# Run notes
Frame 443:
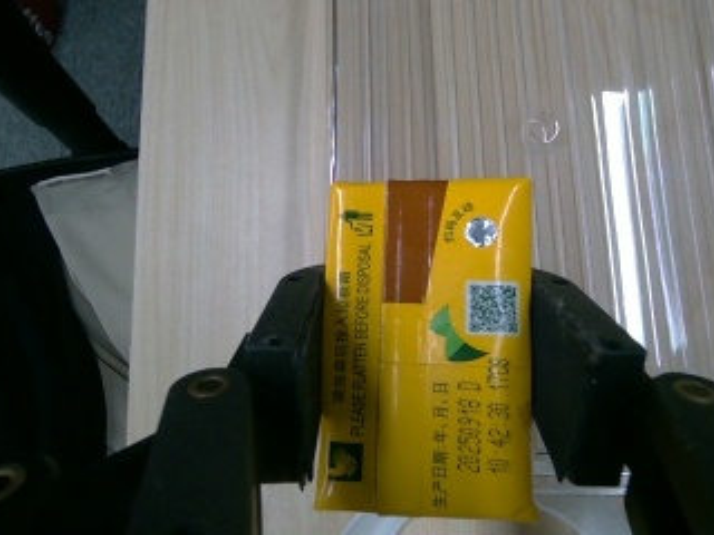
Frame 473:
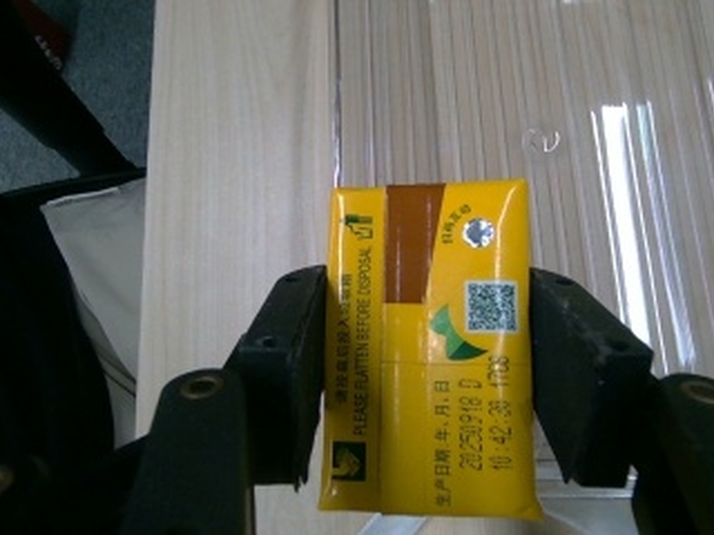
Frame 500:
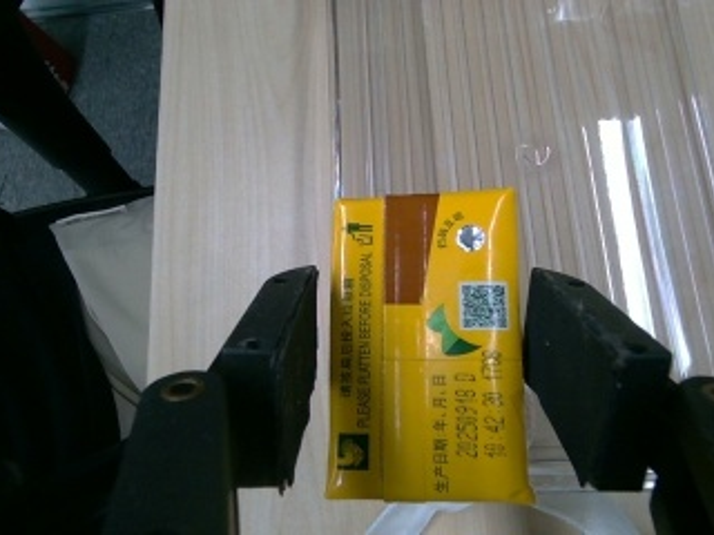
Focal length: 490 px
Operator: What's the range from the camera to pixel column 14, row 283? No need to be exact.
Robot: approximately 33 cm
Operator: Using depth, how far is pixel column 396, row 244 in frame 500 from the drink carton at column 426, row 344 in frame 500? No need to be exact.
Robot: approximately 2 cm
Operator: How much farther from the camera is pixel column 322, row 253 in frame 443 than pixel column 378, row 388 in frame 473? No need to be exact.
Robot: 13 cm
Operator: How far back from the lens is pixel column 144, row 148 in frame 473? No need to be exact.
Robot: approximately 101 cm
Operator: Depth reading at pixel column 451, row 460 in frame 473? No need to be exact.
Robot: approximately 8 cm
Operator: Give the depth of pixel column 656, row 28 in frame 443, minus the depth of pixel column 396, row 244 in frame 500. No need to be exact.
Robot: 12 cm
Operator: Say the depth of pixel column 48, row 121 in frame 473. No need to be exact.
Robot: approximately 43 cm
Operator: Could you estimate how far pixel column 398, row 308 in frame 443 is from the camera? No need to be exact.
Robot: approximately 8 cm
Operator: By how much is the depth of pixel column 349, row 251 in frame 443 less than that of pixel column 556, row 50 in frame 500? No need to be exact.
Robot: 15 cm
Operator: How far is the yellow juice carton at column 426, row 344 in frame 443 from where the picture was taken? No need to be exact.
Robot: approximately 8 cm
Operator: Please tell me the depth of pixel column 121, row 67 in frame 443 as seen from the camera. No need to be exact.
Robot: approximately 102 cm
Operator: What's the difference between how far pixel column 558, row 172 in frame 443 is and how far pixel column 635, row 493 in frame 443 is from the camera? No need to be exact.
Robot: approximately 14 cm
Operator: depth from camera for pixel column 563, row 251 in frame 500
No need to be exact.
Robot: approximately 21 cm
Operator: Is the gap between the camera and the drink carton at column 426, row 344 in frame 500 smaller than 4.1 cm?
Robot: no
